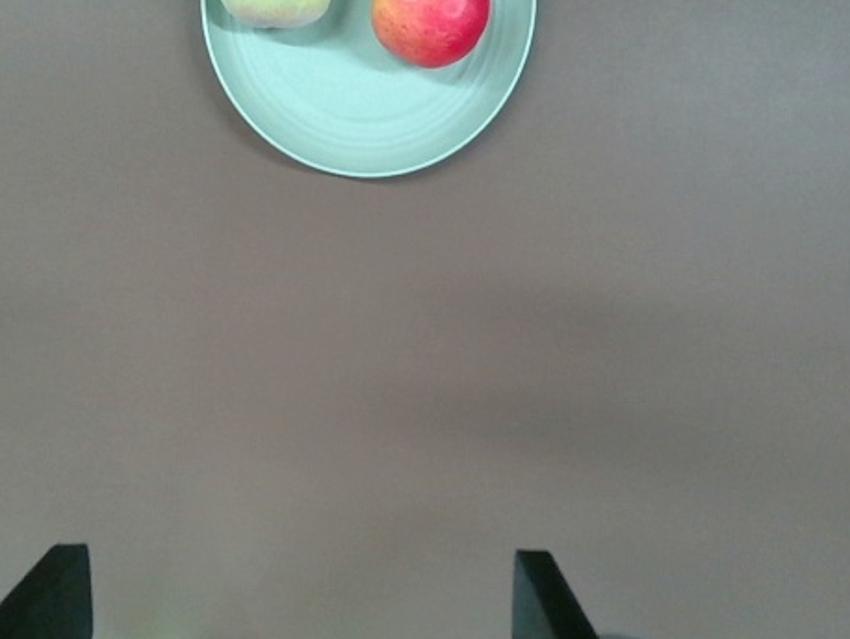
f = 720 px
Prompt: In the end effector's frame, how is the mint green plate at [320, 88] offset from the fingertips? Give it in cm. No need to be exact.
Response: The gripper should go 1cm left, 17cm up and 37cm forward.

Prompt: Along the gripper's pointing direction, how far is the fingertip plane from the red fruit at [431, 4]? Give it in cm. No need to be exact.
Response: 30cm forward.

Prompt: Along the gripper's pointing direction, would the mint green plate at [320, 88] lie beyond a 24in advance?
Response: Nope

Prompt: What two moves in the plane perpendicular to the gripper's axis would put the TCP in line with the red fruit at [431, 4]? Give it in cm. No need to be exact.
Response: To line the gripper up with the red fruit at [431, 4] in its own frame, it should move 6cm right and 21cm up.

